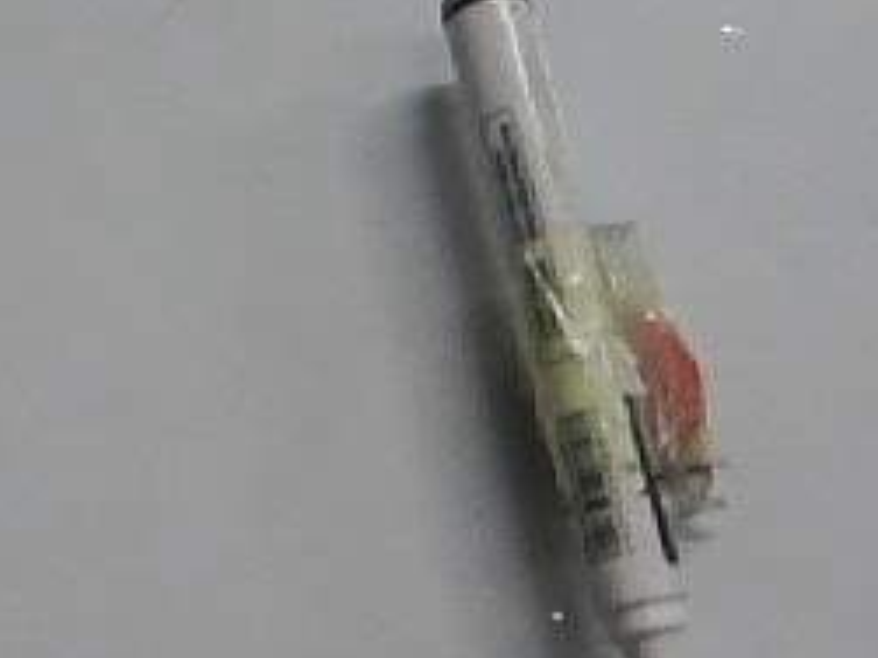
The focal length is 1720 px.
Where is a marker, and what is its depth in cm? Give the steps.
Position in the image: (575, 351)
Edge pixels: (531, 383), (629, 356)
Size in pixels = √((629 − 531)² + (383 − 356)²) = 102 px
True size ≈ 1.6 cm
Distance = focal length × true size ÷ size in pixels = 1720 × 1.6 ÷ 102 = 27.0 cm
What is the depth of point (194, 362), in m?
0.30
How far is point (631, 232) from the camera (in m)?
0.29
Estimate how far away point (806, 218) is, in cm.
31.0
